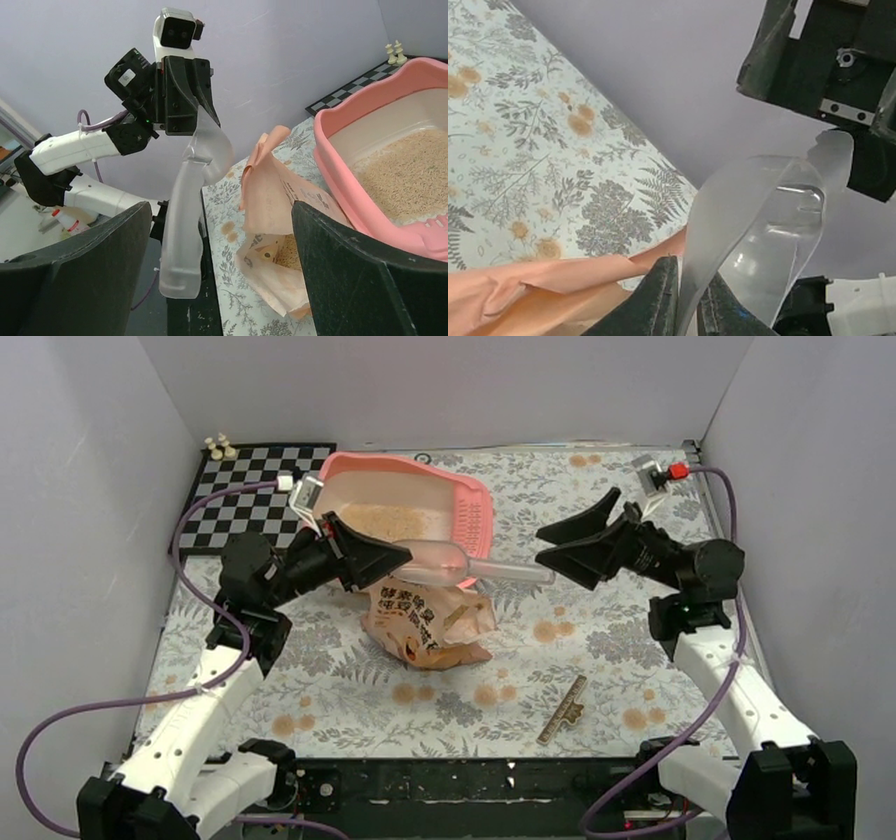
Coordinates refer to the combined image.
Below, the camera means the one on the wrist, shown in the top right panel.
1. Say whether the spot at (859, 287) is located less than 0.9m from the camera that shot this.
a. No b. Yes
b. Yes
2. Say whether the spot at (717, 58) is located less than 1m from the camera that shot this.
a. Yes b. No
a. Yes
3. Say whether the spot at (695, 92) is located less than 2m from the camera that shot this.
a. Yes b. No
a. Yes
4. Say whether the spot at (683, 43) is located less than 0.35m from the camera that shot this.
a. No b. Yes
a. No
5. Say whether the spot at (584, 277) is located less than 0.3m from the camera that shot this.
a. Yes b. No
a. Yes
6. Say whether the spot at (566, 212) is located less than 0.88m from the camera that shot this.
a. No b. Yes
b. Yes
